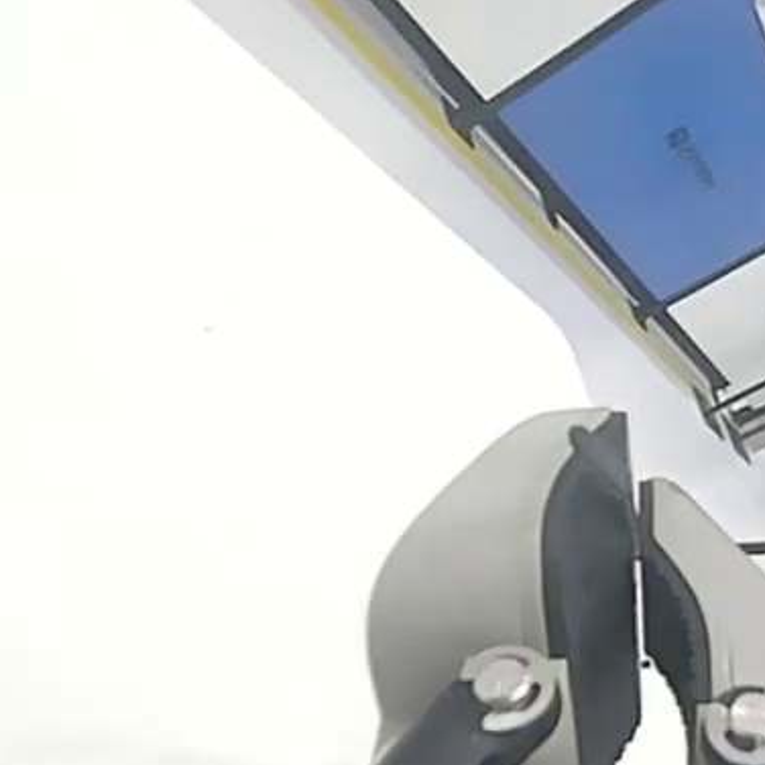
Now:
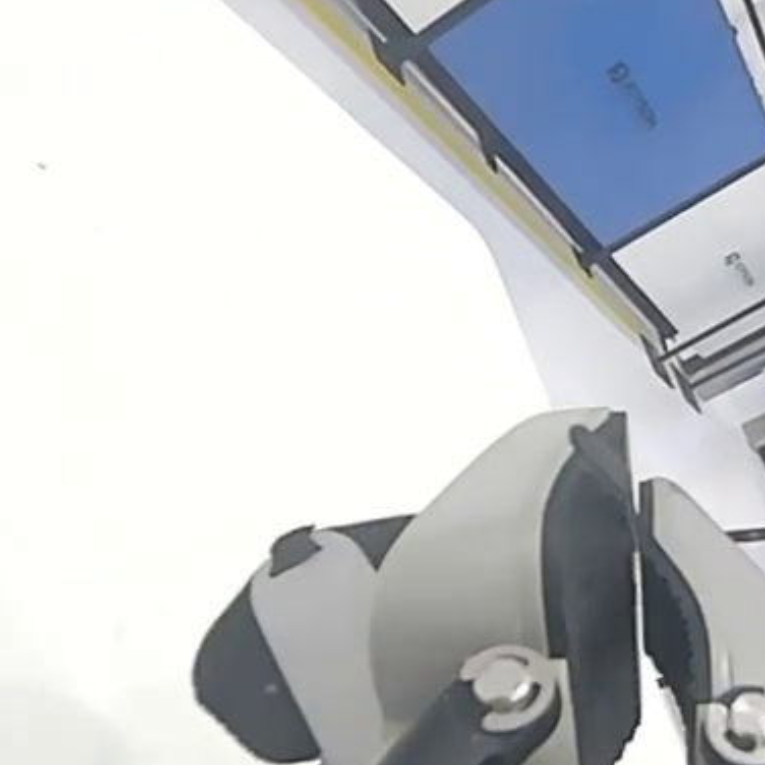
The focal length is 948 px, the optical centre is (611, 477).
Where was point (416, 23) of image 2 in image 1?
[487, 91]
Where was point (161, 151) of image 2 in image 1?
[300, 283]
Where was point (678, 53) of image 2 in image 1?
[740, 118]
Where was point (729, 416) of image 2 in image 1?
out of view
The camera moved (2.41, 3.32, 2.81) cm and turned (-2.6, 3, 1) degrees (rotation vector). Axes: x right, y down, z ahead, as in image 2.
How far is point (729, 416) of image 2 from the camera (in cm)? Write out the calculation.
Match in image 1: out of view, so can't triangulate
Estimated depth ≈ 441.0 cm
